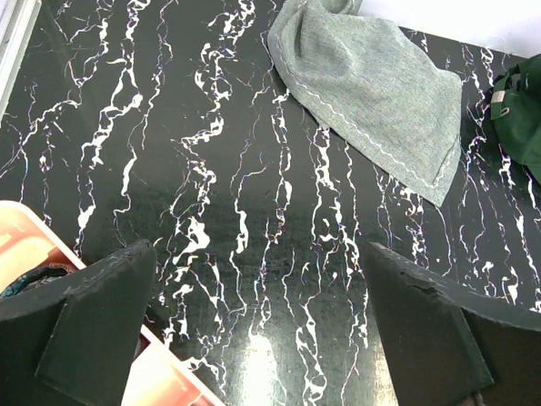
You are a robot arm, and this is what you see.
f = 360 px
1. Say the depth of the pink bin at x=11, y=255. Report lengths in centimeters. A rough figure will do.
35 cm
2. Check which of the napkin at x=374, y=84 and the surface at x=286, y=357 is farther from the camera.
The napkin at x=374, y=84
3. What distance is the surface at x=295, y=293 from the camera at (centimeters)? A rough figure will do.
42 cm
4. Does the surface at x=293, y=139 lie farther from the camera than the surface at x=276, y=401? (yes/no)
Yes
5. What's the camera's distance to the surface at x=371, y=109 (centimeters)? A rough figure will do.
49 cm
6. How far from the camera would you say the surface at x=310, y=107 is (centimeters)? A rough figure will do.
51 cm
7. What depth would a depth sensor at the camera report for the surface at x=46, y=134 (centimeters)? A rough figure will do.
41 cm
